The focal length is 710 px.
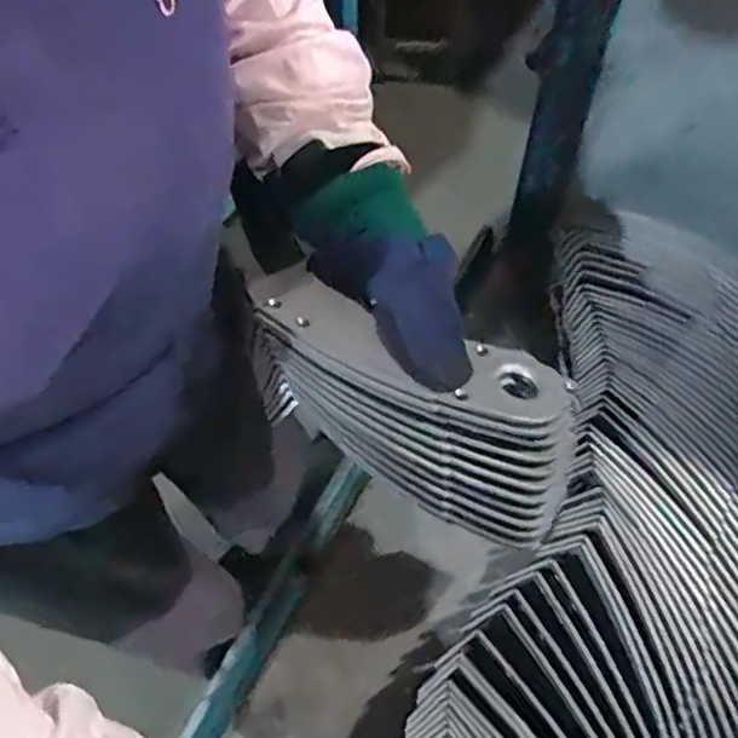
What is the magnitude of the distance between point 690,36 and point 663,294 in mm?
198

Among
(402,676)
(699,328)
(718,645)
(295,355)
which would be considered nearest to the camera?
(295,355)

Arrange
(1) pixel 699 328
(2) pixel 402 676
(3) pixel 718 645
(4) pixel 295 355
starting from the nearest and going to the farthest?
(4) pixel 295 355 < (3) pixel 718 645 < (2) pixel 402 676 < (1) pixel 699 328

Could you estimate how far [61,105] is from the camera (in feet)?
0.750

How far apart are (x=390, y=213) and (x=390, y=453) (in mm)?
138

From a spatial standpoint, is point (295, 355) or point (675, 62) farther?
point (675, 62)

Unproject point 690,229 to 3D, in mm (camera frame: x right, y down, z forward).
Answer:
(261, -114, 579)

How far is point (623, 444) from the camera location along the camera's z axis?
20.02 inches

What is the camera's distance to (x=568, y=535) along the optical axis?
1.575 ft

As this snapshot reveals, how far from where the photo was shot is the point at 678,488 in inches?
19.59

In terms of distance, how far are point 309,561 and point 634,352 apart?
297 millimetres

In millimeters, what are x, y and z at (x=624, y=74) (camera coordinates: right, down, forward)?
(180, -207, 501)

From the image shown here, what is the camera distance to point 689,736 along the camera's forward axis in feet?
1.383

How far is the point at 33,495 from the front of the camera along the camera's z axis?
42.4 cm

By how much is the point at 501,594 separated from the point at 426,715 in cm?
8.9

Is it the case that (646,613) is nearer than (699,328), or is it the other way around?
(646,613)

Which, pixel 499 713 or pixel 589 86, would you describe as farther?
pixel 589 86

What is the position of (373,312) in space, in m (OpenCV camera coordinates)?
(0.002, -0.032, 0.411)

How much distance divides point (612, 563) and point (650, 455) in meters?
0.085

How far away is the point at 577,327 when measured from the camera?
0.568 metres

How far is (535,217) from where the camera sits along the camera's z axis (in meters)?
0.603

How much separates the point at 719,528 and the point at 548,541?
119 mm

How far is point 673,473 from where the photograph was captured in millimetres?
502
